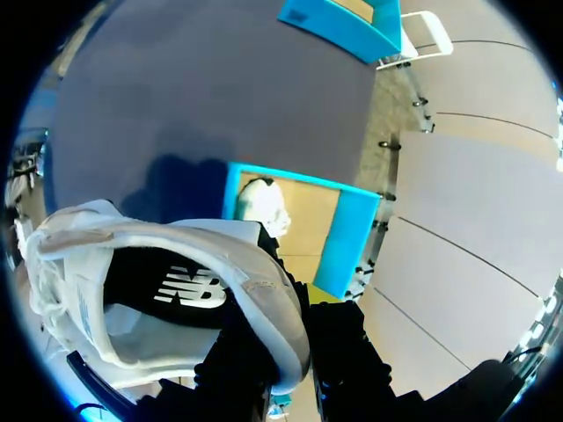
The surface at (342,78) lies at a distance from the surface at (196,212) of about 50.3 cm.
The surface at (313,98) lies at a distance from the surface at (405,244) of about 157.6 cm.
The surface at (278,138) lies at a distance from the surface at (353,126) of about 21.9 cm.
The surface at (342,78) sits 38.7 cm from the camera.
Of the surface at (353,126) and the surface at (278,138), the camera is closer to the surface at (278,138).
Of the surface at (265,180) and the surface at (405,244), the more remote from the camera is the surface at (405,244).
